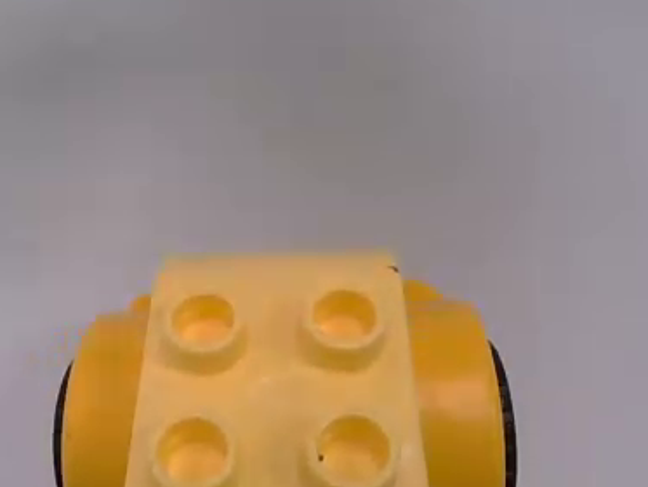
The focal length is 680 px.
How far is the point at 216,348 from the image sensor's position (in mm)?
75

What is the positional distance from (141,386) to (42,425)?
0.167ft

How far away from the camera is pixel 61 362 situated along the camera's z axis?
12.3 centimetres

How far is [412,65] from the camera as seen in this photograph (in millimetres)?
179

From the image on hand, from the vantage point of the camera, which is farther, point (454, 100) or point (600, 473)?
point (454, 100)

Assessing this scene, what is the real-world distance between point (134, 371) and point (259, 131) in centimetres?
9.2

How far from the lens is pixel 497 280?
13.4 cm

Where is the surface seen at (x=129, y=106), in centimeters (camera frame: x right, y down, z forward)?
(-4.9, -3.4, 17.1)

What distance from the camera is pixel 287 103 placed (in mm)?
170

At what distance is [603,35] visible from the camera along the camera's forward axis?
0.610 ft

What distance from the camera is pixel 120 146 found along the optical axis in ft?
0.528

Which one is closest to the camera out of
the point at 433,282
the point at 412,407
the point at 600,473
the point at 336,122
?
the point at 412,407

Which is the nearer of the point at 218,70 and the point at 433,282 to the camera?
the point at 433,282

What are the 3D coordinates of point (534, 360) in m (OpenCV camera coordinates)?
(0.037, 0.021, 0.123)

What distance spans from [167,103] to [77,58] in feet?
0.114

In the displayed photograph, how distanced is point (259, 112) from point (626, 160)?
0.084 m

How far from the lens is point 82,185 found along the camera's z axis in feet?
0.502

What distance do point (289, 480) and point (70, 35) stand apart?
163 millimetres

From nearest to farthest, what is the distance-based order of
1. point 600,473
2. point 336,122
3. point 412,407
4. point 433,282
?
point 412,407, point 600,473, point 433,282, point 336,122

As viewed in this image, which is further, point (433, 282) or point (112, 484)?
point (433, 282)

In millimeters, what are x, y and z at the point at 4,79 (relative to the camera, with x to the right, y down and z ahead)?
(-86, -44, 179)

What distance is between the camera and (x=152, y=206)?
148mm

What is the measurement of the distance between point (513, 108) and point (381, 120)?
0.032 meters
